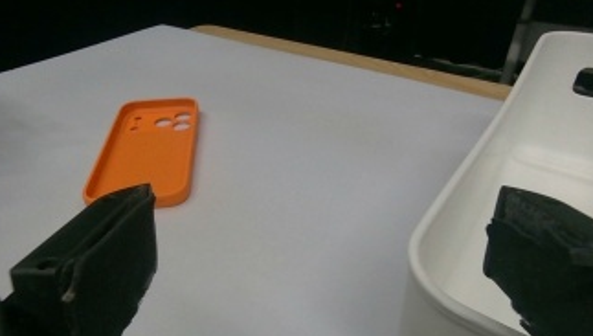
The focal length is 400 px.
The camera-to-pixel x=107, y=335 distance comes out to 7 centimeters.
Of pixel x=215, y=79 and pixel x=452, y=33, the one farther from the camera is pixel x=452, y=33.
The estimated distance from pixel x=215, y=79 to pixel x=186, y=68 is 6 centimeters.
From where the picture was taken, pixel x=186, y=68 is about 50 centimeters away.
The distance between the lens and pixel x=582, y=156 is 31 centimeters.
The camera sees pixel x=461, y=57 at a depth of 215 centimeters.
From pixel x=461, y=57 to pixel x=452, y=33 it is 14 centimeters.
